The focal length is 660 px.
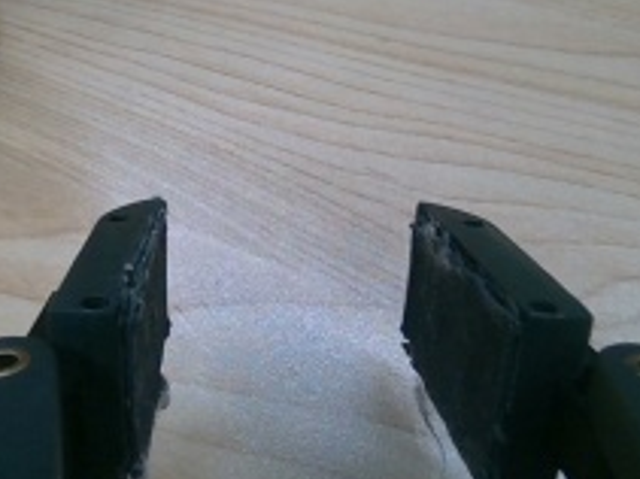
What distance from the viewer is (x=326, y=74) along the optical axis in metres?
0.164

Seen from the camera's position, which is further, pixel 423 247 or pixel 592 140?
pixel 592 140

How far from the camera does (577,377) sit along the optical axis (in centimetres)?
7.8

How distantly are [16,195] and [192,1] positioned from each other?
0.075 m

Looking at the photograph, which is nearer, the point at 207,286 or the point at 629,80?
the point at 207,286

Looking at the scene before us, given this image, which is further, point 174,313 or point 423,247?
point 174,313

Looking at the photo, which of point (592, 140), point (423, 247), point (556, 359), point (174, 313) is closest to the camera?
point (556, 359)

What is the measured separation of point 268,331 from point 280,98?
6.1 centimetres

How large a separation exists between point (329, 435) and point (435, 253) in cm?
4.1

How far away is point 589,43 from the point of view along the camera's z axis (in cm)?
17.1

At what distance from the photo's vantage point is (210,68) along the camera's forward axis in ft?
0.544

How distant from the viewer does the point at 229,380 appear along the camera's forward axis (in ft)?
0.402

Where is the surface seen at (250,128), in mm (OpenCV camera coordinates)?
(-17, -26, 155)

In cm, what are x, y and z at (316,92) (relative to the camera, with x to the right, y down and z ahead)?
(-0.1, -3.6, 16.1)

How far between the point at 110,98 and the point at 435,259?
0.330 feet

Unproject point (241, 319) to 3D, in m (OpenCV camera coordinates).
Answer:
(-0.016, 0.016, 0.129)

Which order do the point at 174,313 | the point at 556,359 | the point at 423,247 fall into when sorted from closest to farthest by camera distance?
1. the point at 556,359
2. the point at 423,247
3. the point at 174,313

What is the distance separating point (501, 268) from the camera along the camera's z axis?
8.5 cm

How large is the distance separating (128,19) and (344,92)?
0.065m

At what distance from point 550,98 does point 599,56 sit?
0.78 inches

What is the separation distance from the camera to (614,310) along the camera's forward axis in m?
0.132

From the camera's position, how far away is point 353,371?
4.88 inches

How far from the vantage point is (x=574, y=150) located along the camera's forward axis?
15.3cm
